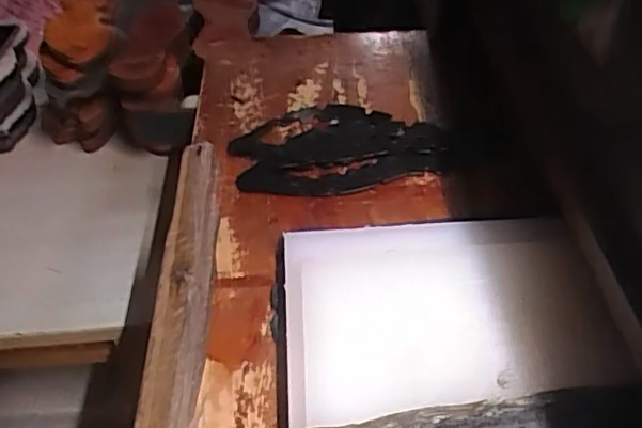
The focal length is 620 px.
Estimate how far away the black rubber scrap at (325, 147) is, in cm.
70.3
